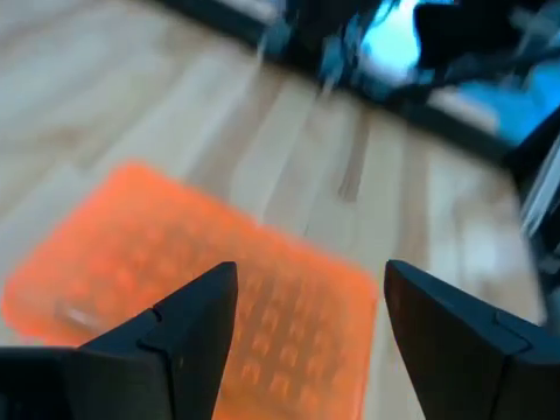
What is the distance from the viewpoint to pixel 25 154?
1.021 feet

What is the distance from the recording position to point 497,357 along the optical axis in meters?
0.059

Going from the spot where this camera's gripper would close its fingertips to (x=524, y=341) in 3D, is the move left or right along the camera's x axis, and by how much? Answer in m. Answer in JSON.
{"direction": "right", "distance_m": 0.030}

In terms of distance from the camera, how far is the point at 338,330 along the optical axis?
0.230 meters

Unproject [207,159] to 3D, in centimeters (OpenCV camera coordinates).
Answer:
(-7.3, -5.0, 37.8)

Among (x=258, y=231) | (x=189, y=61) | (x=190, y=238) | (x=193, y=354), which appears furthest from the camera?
(x=189, y=61)

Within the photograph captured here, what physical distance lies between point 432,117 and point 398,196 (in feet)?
0.648

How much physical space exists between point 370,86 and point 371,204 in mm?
225

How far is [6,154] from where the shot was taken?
1.000ft

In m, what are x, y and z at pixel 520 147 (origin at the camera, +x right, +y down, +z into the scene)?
(0.359, -0.093, 0.561)

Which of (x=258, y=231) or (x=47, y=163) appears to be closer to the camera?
(x=258, y=231)

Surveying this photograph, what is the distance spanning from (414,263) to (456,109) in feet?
1.142

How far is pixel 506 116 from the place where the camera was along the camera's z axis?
0.625 m

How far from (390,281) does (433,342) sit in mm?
24

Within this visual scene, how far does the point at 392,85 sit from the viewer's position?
55.6 cm

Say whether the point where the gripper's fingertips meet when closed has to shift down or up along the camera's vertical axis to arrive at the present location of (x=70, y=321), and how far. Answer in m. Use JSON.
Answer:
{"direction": "down", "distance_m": 0.036}

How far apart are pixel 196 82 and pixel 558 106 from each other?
48.0 cm

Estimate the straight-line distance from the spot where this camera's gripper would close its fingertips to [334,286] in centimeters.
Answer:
14.7

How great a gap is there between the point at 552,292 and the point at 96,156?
50.5 cm

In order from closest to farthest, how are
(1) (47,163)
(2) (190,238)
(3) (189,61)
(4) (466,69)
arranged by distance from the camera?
(2) (190,238) → (1) (47,163) → (3) (189,61) → (4) (466,69)

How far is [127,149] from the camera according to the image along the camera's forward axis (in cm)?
35.1

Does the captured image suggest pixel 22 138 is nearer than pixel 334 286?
No

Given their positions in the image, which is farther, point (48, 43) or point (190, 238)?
point (48, 43)

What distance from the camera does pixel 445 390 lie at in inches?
2.95

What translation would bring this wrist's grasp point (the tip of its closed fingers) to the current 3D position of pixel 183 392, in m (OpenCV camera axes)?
(-0.027, 0.011, -0.044)

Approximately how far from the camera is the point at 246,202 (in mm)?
359

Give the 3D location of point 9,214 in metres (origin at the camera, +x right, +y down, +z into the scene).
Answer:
(-0.199, 0.003, 0.275)
